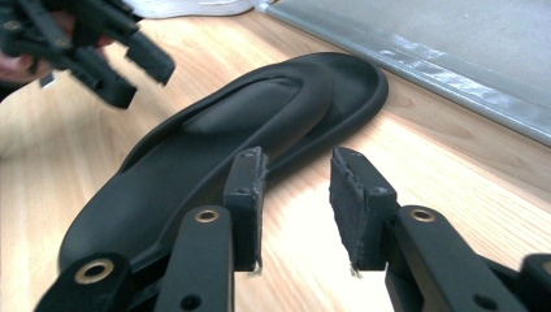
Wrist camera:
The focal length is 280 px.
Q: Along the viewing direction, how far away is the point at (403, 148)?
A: Maybe 8.3 in.
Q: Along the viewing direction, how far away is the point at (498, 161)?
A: Maybe 7.4 in.
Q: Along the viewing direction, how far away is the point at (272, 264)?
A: Maybe 7.3 in.
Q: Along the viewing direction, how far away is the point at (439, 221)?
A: Maybe 2.6 in.
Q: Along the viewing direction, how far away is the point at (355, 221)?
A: Maybe 3.2 in.
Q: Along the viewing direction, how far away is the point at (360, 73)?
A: Maybe 9.6 in.
